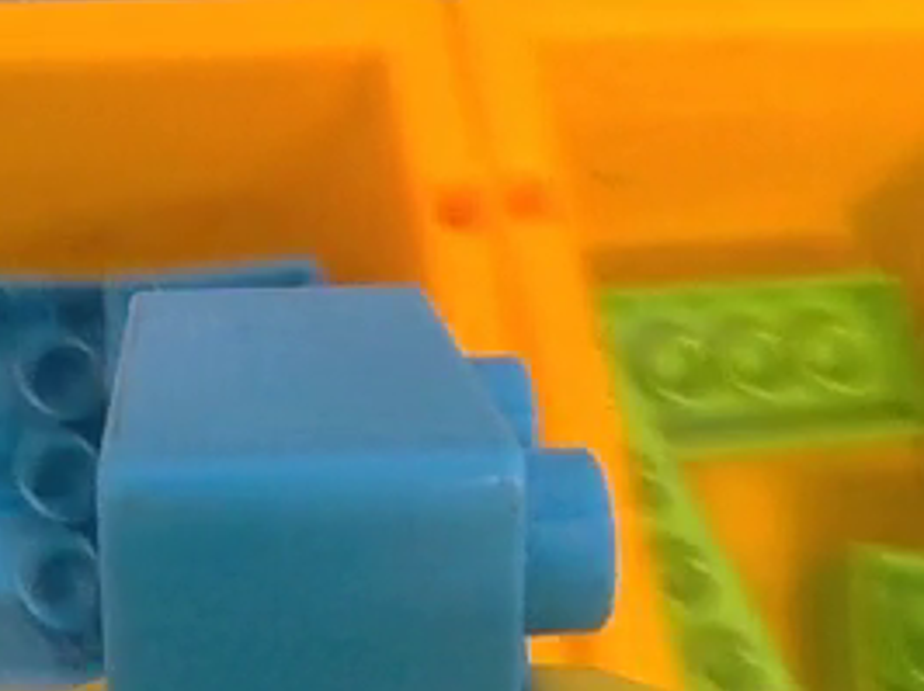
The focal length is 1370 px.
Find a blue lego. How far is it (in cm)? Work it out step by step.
Pixel: (335, 536)
Edge pixels: (109, 680), (522, 680)
Size in pixels = 522 - 109 = 413 px
Physical size ≈ 1.9 cm
Distance = focal length * physical size / size in pixels = 1370 * 1.9 / 413 = 6.3 cm
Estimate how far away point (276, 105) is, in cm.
19.5
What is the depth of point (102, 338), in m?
0.22
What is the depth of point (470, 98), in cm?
18.8
